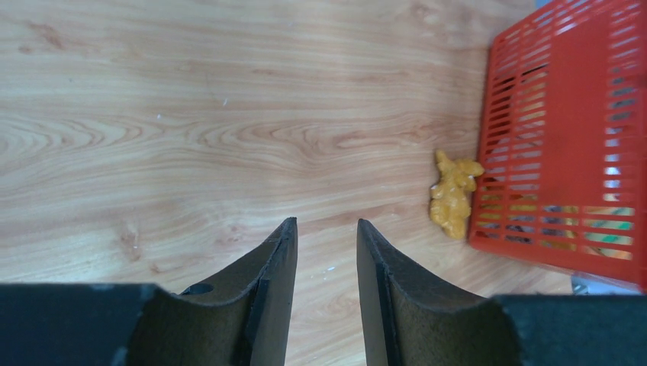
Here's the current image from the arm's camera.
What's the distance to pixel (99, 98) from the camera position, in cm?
27.8 centimeters.
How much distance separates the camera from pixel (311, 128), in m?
0.387 meters.
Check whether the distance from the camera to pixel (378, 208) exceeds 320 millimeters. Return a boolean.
True
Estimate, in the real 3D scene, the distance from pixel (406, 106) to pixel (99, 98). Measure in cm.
36.3 centimeters.
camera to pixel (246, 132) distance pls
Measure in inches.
13.6 inches.
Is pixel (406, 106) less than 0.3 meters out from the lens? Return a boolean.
False
